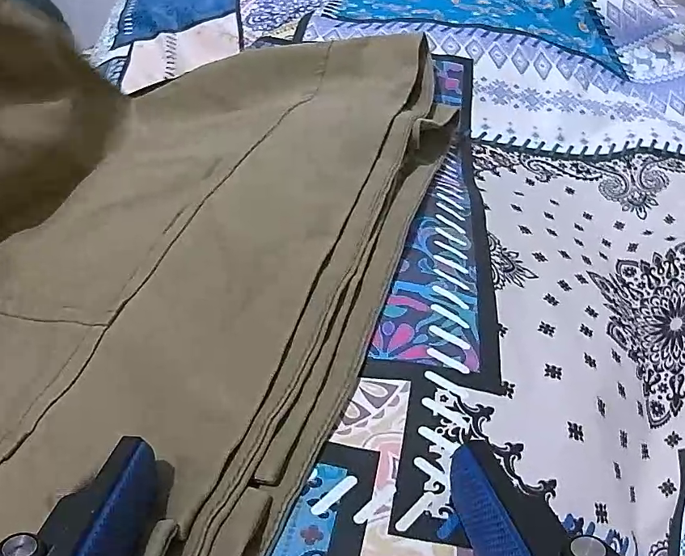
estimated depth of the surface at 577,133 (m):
0.307
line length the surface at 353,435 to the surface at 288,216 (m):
0.081
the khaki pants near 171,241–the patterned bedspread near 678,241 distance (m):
0.251
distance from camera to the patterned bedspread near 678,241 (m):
0.229
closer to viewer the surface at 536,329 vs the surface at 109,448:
surface at 109,448
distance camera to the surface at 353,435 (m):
0.121
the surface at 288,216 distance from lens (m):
0.171
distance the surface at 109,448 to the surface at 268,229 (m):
0.087
